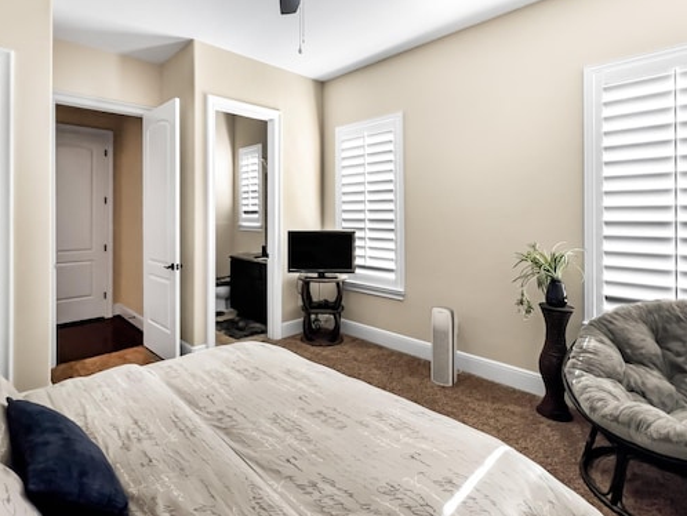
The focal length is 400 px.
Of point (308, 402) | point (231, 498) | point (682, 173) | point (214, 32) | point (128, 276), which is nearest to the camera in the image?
point (231, 498)

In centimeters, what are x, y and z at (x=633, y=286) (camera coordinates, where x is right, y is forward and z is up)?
(180, 263, -16)

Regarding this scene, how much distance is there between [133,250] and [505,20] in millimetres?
4627

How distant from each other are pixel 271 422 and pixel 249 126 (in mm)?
4772

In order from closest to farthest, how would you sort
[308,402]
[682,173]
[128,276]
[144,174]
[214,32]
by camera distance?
[308,402], [682,173], [214,32], [144,174], [128,276]

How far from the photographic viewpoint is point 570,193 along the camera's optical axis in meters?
2.83

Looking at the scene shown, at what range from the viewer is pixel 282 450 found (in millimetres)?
1306

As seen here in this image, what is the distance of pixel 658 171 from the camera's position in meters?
2.45

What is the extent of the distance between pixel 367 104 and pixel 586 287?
8.50ft

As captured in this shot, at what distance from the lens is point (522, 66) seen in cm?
297

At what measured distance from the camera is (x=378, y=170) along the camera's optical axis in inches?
159

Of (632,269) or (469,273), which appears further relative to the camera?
(469,273)

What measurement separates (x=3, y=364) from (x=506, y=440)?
3112mm

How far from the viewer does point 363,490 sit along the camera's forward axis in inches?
44.3

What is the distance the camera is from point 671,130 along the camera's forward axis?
240cm

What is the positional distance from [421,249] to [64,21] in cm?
347

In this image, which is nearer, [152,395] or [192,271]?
[152,395]

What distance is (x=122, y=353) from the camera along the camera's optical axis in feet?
12.7

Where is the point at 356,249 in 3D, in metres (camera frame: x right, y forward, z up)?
(0.13, 4.29, 0.11)

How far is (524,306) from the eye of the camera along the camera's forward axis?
3022 millimetres

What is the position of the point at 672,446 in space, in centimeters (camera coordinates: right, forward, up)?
(127, 169, -72)

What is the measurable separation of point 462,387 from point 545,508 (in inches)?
85.5

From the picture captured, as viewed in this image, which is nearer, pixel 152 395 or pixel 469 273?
pixel 152 395
